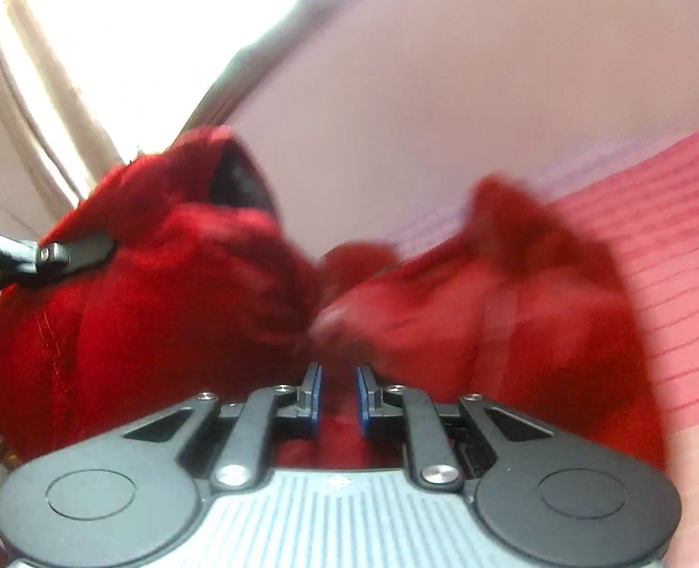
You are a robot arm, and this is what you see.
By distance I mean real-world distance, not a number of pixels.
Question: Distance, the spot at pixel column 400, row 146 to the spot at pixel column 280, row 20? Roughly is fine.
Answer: The spot at pixel column 400, row 146 and the spot at pixel column 280, row 20 are 25 cm apart.

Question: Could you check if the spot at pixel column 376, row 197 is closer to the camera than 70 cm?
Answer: yes

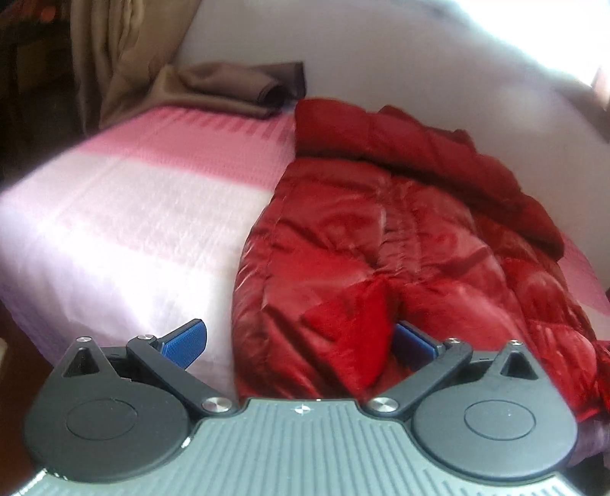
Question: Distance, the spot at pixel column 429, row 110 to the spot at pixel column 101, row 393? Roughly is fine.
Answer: The spot at pixel column 429, row 110 and the spot at pixel column 101, row 393 are 68 cm apart.

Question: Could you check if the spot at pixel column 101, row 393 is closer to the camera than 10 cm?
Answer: yes

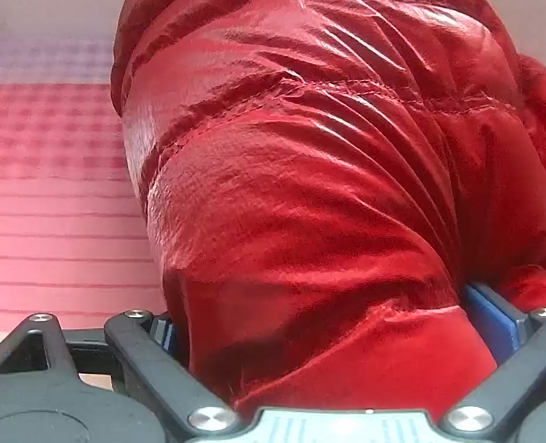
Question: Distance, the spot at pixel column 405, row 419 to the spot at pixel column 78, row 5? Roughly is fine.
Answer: The spot at pixel column 405, row 419 and the spot at pixel column 78, row 5 are 50 cm apart.

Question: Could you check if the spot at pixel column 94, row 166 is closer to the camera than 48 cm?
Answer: yes

